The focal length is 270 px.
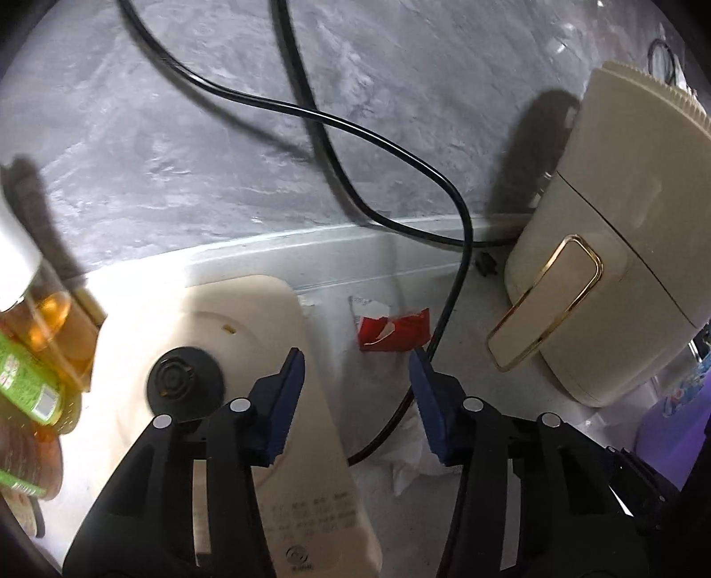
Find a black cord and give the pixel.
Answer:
(461,278)

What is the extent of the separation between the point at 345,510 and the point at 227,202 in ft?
0.646

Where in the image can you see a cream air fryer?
(613,249)

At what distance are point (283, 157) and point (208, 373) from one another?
0.459 feet

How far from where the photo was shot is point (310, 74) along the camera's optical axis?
0.120 m

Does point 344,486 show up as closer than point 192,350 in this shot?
Yes

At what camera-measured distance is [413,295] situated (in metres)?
0.239

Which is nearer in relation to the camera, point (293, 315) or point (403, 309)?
point (293, 315)

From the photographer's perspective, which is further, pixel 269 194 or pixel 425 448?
pixel 269 194

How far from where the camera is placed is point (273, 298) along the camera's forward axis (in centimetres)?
18.8

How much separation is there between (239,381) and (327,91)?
0.587 ft

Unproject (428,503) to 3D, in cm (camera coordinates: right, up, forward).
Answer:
(4.6, -13.6, 12.6)

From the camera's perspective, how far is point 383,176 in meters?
0.192

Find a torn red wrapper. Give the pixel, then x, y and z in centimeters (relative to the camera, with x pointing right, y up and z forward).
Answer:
[394,331], at (2.7, -3.2, 18.6)

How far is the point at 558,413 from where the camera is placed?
6.64 inches

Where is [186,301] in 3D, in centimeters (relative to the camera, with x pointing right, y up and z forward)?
(-12.3, -1.1, 17.4)

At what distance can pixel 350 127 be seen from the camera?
120 millimetres

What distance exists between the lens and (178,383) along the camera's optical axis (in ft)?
0.416

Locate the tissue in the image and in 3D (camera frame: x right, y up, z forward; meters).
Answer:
(408,457), at (0.034, -0.108, 0.146)

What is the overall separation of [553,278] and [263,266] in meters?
0.199

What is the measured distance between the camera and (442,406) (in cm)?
7.9
